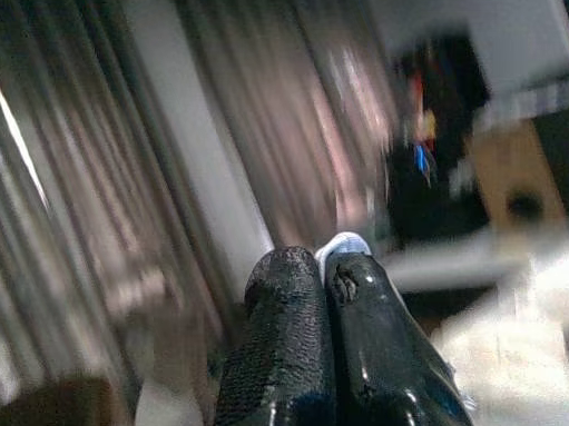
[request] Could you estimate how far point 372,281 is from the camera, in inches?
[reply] Somewhere near 3.1 inches.
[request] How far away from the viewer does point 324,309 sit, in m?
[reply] Looks like 0.074 meters.
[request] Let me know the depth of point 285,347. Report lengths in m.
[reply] About 0.063 meters from the camera.
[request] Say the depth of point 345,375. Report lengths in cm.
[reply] 6.2 centimeters from the camera.
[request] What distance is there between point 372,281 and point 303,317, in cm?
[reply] 1.6 centimeters
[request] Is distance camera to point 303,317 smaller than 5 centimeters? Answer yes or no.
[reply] No
